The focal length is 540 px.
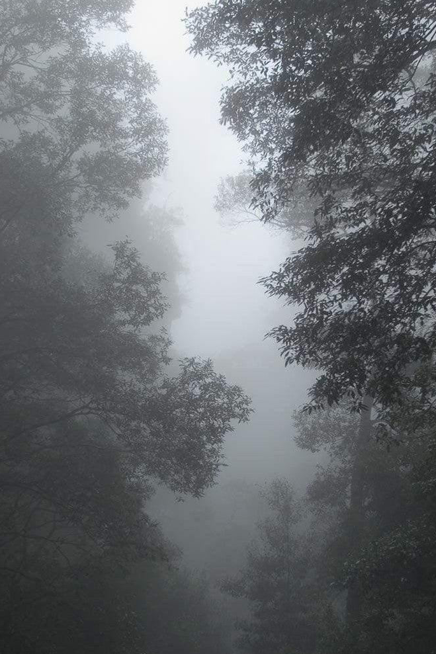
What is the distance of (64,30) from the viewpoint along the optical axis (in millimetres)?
10359

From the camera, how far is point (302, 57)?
21.1ft

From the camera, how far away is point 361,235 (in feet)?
21.6

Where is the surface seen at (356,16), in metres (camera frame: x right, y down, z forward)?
(1.58, -3.53, 6.25)

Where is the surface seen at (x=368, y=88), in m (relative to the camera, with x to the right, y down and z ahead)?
(1.72, -2.72, 6.24)

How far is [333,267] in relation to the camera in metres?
6.81

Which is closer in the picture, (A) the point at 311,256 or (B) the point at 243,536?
(A) the point at 311,256

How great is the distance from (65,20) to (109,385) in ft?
22.9

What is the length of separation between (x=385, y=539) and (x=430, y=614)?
1.71 meters

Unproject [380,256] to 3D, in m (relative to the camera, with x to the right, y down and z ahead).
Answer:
(1.97, -0.85, 6.54)

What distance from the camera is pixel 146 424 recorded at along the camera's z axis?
9.70 metres

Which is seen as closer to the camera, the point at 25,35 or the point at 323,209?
the point at 323,209

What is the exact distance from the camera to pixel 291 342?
7.20 meters

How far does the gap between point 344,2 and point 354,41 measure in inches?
16.7

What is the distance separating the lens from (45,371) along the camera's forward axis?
10.4 m

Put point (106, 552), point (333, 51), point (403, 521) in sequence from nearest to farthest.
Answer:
1. point (333, 51)
2. point (106, 552)
3. point (403, 521)

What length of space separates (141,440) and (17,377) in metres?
2.66

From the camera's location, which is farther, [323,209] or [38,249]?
[38,249]

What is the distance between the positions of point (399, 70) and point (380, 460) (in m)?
9.30

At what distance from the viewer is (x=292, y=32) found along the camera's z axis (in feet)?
20.9

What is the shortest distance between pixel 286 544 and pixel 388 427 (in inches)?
300

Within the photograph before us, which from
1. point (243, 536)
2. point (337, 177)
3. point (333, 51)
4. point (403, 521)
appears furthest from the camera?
point (243, 536)

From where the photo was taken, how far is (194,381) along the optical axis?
392 inches
